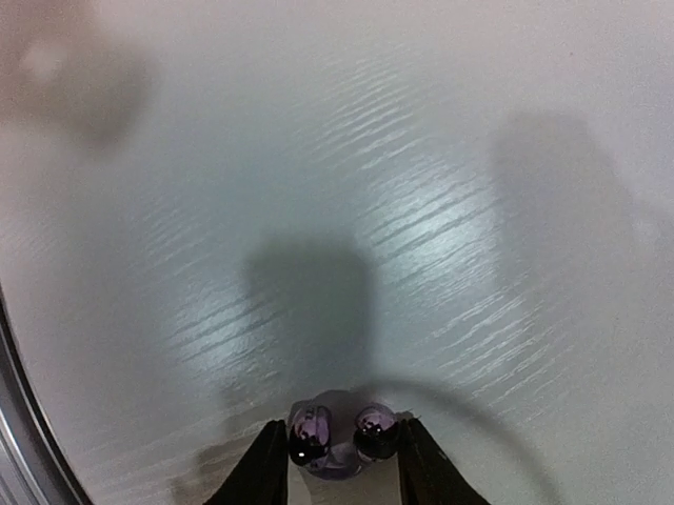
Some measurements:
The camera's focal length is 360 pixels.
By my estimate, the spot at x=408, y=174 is 10.0cm from the camera.
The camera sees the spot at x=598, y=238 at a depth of 9.3cm.
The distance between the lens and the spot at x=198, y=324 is 10.3cm.
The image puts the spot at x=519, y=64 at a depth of 9.8cm.
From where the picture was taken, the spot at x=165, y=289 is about 10.4cm away.
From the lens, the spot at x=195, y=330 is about 10.3cm away.
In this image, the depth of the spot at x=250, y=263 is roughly 10.2cm.
